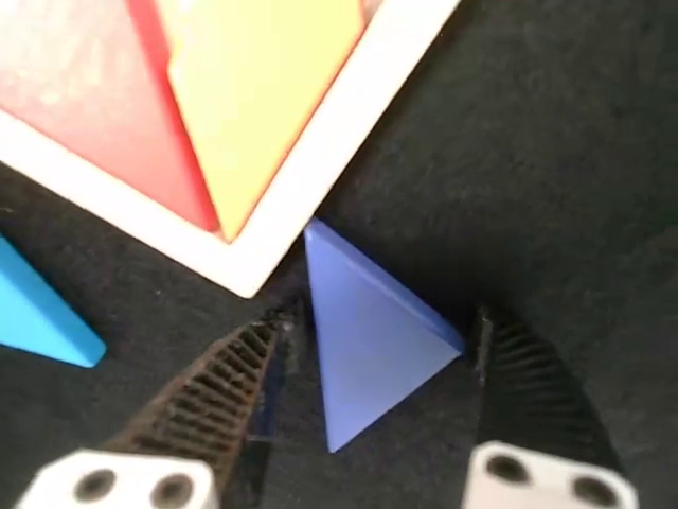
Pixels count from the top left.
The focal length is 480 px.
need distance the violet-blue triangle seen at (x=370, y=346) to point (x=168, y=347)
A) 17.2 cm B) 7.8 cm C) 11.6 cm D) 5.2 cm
D
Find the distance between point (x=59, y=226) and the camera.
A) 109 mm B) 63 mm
A
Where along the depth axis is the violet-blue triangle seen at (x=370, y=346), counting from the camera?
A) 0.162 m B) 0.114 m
B
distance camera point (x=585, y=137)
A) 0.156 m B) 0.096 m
B
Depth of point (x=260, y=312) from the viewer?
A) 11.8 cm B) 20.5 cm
A
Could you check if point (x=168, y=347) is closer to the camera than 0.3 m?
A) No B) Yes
B
